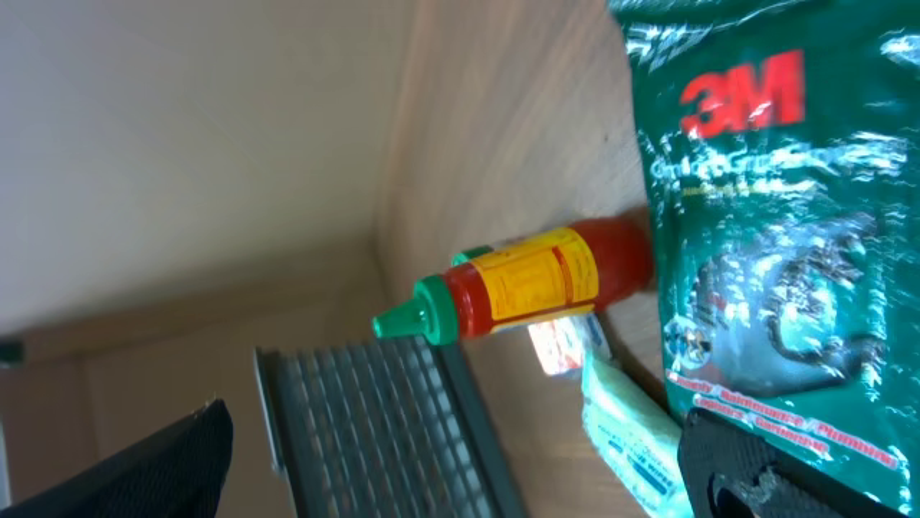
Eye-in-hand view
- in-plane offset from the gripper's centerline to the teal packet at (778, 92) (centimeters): right by 13.7, up by 5.3
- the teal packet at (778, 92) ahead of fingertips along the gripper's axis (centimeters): 13.8
